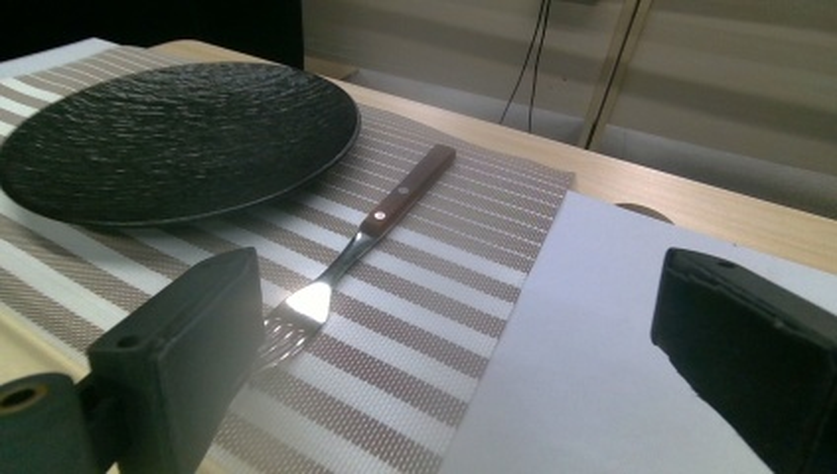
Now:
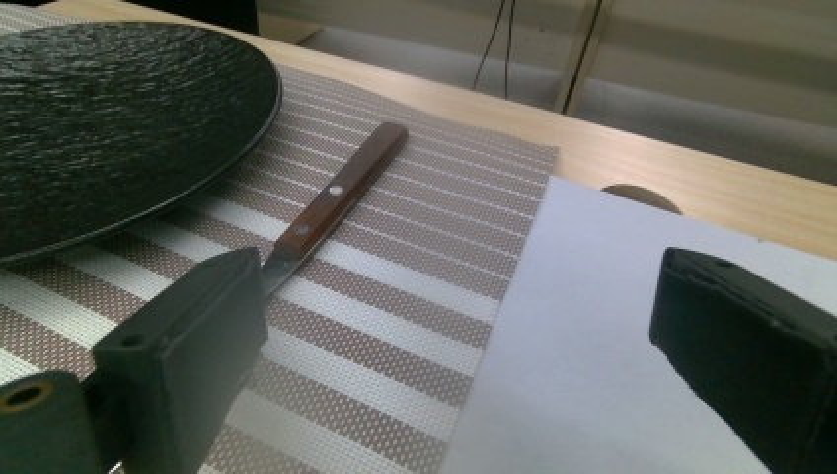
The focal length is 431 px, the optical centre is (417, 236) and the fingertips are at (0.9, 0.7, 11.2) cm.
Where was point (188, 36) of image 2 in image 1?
[282, 74]
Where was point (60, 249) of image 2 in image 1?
[209, 217]
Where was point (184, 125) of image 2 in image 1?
[284, 140]
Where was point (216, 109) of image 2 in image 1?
[307, 129]
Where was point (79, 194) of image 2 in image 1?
[216, 184]
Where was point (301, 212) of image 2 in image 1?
[376, 206]
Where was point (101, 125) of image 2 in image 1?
[222, 138]
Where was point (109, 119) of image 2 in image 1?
[227, 134]
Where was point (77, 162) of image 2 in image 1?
[210, 163]
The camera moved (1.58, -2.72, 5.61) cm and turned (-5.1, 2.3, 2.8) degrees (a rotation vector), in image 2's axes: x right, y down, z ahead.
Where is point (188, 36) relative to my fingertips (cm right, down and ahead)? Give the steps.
In image 1: (282, 74)
Lens distortion: small
Corrected for the turn = (282, 74) rotated by (5.1, -2.3, -2.8) degrees = (248, 34)
Disparity in x = 248 − 188 = 60 px
Pixels from centre = 248 − 417 = -169 px
Depth = (focal length × move right − pixels from centre × move ahead) ÷ disparity = (431 × 1.58 − (-169) × 5.61) ÷ 60 = (680.98 − (-948.09)) ÷ 60 = 1629.07 ÷ 60 = 27.2 cm
Right of the camera ≈ -14.6 cm
Down from the camera ≈ -12.8 cm
Offset = (right, down, depth) − fingertips = (-14.6, -12.8, 27.2) − (0.9, 0.7, 11.2) = (-15.5, -13.5, 16.0) cm
Between the fingers? no
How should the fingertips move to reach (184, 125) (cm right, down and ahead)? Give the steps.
In image 1: (284, 140)
Lens distortion: small
Corrected for the turn = (284, 140) rotated by (5.1, -2.3, -2.8) degrees = (256, 105)
Disparity in x = 256 − 184 = 72 px
Pixels from centre = 256 − 417 = -161 px
Depth = (focal length × move right − pixels from centre × move ahead) ÷ disparity = (431 × 1.58 − (-161) × 5.61) ÷ 72 = (680.98 − (-903.21)) ÷ 72 = 1584.19 ÷ 72 = 22.0 cm
Right of the camera ≈ -12.1 cm
Down from the camera ≈ -5.7 cm
Offset = (right, down, depth) − fingertips = (-12.1, -5.7, 22.0) − (0.9, 0.7, 11.2) = (-13.0, -6.4, 10.8) cm
Between the fingers? no
